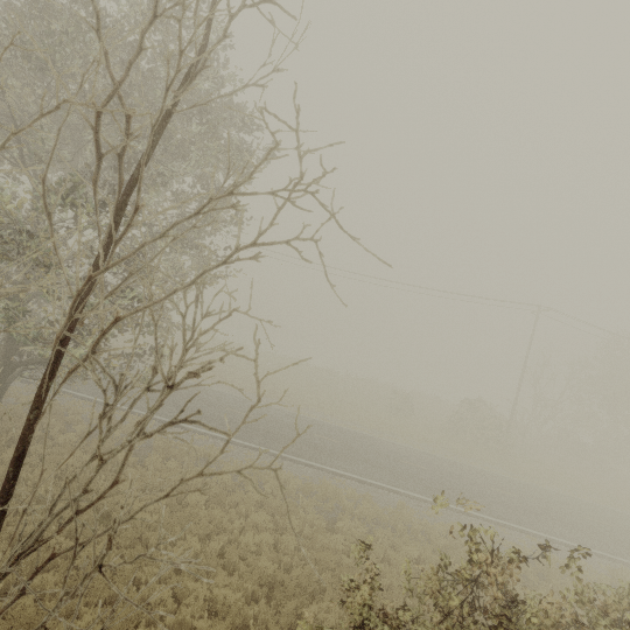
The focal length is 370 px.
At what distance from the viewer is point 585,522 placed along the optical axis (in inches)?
716

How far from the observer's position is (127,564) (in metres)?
2.70

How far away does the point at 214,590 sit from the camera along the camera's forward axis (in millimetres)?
8252

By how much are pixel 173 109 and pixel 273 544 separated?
11.6 metres

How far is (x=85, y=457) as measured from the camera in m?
12.6

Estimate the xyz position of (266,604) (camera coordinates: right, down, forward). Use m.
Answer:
(-1.14, 7.00, 8.97)

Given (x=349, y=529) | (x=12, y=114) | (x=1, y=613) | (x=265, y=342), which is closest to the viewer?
(x=1, y=613)

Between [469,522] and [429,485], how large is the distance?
2540 millimetres

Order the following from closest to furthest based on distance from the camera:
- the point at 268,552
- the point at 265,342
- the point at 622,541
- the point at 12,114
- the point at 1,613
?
1. the point at 1,613
2. the point at 12,114
3. the point at 268,552
4. the point at 622,541
5. the point at 265,342

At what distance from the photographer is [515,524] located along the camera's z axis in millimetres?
16075

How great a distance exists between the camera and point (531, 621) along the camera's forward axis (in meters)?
4.58

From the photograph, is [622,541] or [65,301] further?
[622,541]

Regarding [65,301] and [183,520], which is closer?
[183,520]

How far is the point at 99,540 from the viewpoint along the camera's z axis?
28.5 ft

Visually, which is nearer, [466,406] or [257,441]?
[257,441]

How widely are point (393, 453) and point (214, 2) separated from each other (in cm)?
2107

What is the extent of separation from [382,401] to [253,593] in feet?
88.4

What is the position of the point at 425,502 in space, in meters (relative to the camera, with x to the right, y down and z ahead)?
(4.96, 8.38, 16.25)

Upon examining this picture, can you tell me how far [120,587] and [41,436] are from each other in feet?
26.2

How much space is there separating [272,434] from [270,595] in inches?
393

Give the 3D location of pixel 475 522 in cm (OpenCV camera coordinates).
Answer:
(698, 898, 1562)

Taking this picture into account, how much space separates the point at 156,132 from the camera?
4053 mm
